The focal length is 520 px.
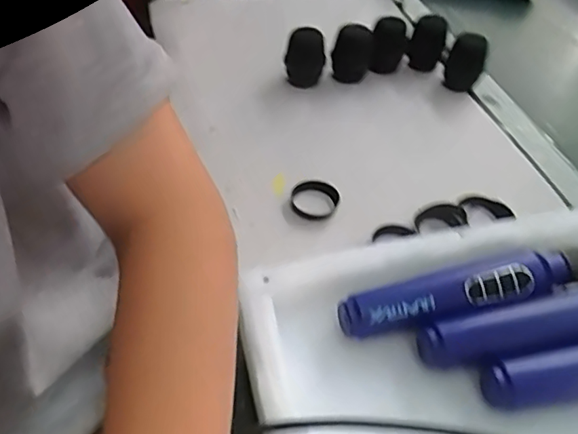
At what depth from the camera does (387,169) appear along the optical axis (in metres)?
0.587

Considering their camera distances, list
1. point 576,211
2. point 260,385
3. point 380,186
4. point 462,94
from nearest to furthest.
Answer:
point 260,385 < point 576,211 < point 380,186 < point 462,94

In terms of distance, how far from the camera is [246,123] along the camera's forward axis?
63.8cm

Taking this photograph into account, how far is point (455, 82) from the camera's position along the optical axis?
0.655 m

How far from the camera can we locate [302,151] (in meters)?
0.610

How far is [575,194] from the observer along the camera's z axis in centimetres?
50.1

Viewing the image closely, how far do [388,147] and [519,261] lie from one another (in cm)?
26.4

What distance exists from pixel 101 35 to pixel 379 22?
0.469 m

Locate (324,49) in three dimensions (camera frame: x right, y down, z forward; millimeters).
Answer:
(44, -207, 644)

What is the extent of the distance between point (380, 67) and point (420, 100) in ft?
0.267

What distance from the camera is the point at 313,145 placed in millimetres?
608

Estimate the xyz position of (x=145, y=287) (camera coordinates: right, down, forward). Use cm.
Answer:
(-6.9, 3.4, 25.3)

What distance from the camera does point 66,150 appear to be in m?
0.253

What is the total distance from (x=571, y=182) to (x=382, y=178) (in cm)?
18.7

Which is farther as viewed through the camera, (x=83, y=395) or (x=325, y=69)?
(x=325, y=69)

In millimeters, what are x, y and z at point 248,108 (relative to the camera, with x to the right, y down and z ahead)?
(-49, -132, 638)

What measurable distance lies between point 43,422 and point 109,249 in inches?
5.88

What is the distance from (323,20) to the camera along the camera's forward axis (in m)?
0.643

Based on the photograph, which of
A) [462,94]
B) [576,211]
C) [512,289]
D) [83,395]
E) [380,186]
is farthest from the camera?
[462,94]

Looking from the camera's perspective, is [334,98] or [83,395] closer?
[83,395]

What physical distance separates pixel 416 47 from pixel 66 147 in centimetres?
54.3

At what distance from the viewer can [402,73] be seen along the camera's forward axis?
2.205ft

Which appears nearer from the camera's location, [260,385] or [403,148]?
[260,385]
